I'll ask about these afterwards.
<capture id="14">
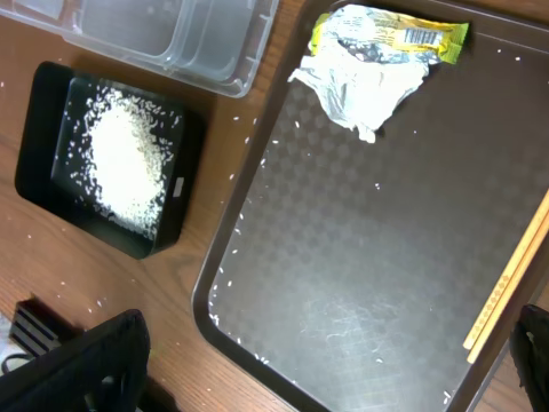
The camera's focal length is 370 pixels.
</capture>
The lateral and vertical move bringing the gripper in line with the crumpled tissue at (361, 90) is 0.033 m right and 0.026 m up.
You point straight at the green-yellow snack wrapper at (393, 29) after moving 0.057 m right and 0.076 m up.
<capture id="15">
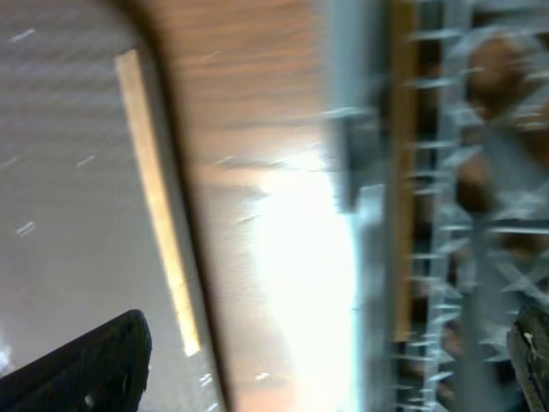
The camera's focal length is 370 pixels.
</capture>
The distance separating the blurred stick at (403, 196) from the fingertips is 0.121 m.
